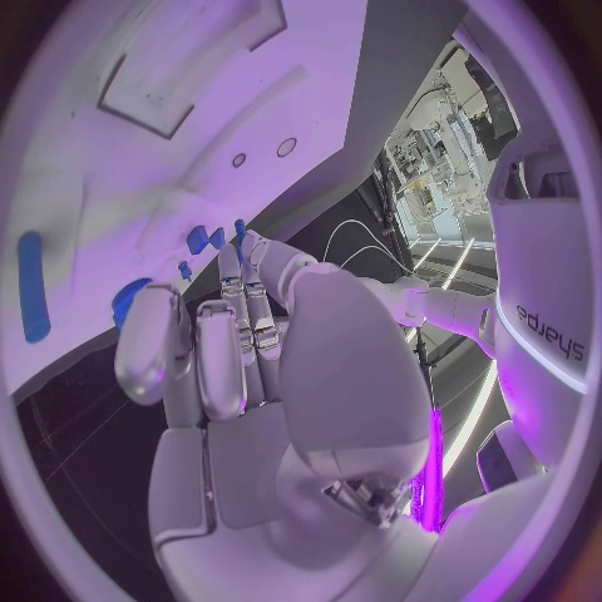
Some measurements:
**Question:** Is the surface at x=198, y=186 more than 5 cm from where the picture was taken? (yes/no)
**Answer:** Yes.

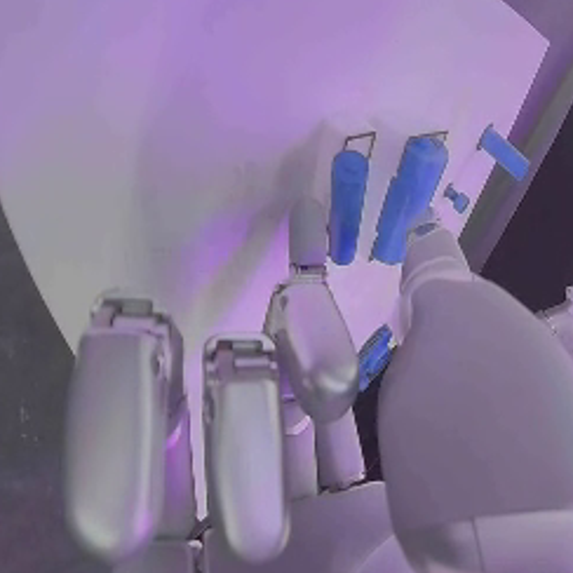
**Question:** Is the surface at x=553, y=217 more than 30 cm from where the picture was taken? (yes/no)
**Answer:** Yes.

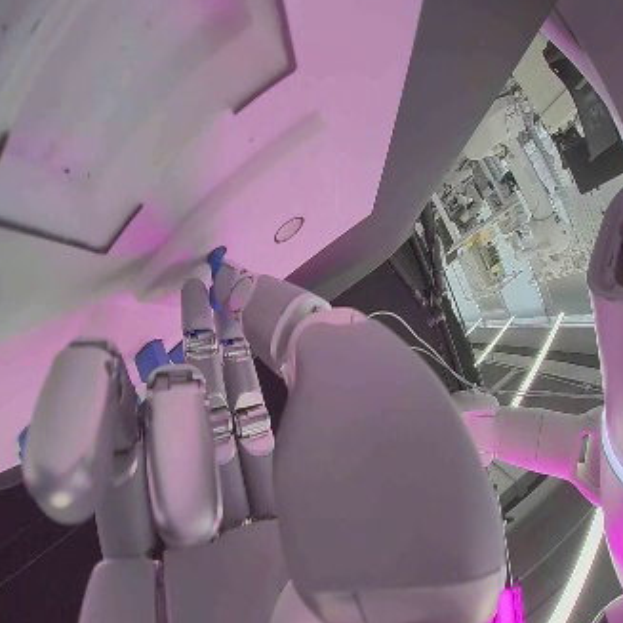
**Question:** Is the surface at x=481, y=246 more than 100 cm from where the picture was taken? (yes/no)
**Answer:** Yes.

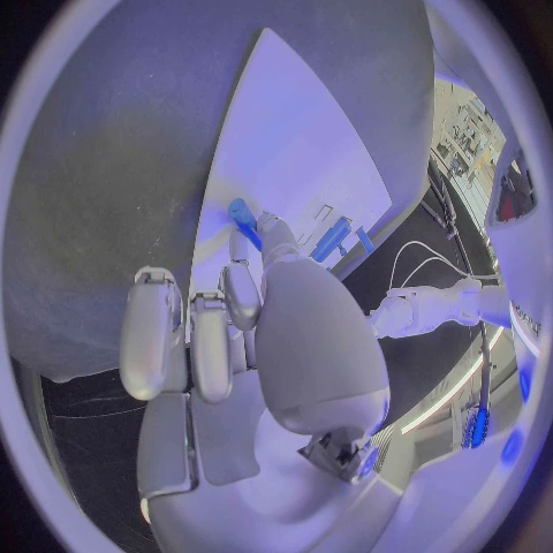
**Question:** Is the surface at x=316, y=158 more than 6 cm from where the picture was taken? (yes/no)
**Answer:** Yes.

